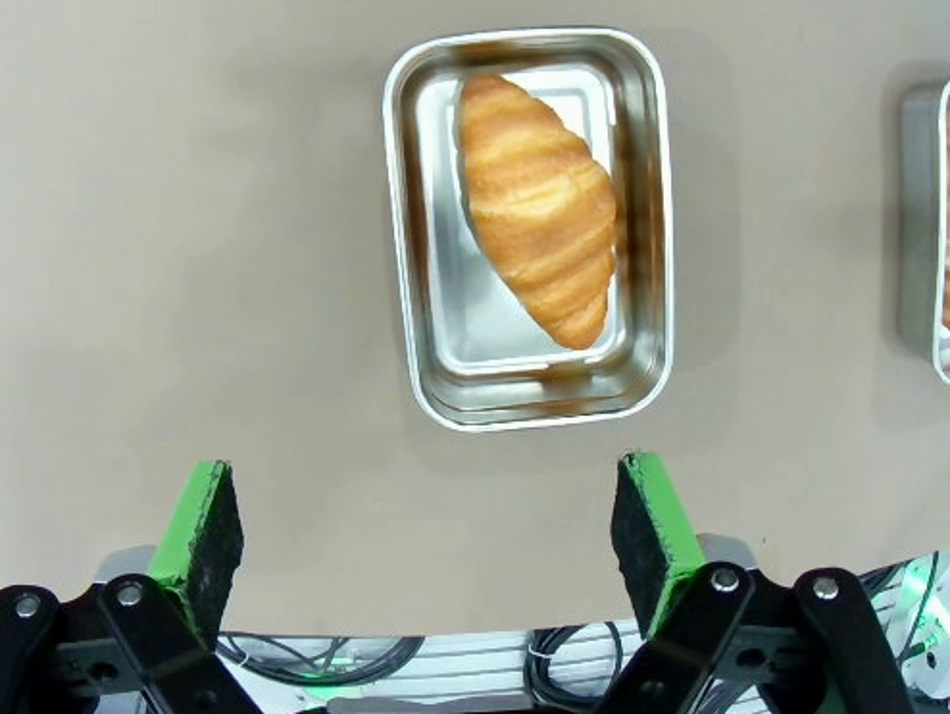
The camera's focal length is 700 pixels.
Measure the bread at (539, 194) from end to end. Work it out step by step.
Physical size ≈ 12.6 cm
Edges: (526, 92), (558, 342)
Apparent size = √((558 - 526)² + (342 - 92)²) = 252 px
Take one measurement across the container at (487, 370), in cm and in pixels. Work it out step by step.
Physical size ≈ 13.4 cm
Edges: (394, 238), (671, 217)
Apparent size = √((671 - 394)² + (238 - 217)²) = 278 px
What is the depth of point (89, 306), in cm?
38.9
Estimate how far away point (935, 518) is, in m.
0.397
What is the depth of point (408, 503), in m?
0.407
